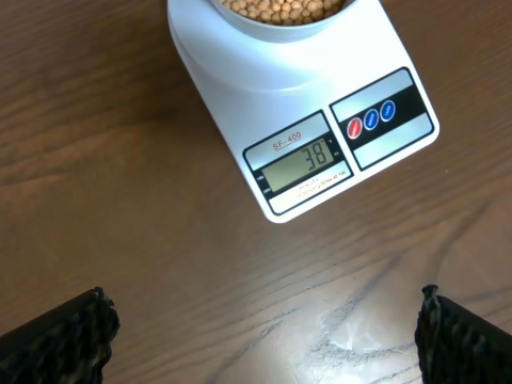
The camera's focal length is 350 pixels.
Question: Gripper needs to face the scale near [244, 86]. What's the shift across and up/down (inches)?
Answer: Left 0.6 inches / up 1.3 inches.

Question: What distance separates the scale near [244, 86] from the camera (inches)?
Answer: Around 9.3 inches.

